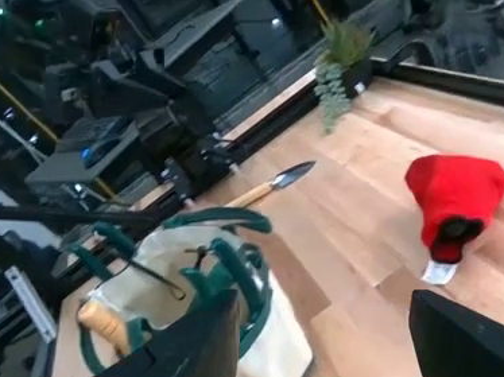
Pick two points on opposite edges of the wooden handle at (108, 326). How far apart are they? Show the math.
Real size: about 4.5 cm
Opposite edges: (82, 307), (128, 341)
Size in pixels = sqrt((128 - 82)^2 + (341 - 307)^2) = 57 px
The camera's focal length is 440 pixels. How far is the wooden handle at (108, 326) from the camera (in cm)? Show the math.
Distance = focal length * real size / size in pixels = 440 * 4.5 / 57 = 34.7 cm
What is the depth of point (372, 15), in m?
3.594
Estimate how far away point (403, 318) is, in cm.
40.4
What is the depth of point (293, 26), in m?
3.720
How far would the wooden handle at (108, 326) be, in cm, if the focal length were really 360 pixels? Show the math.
Distance = focal length * real size / size in pixels = 360 * 4.5 / 57 = 28.4 cm
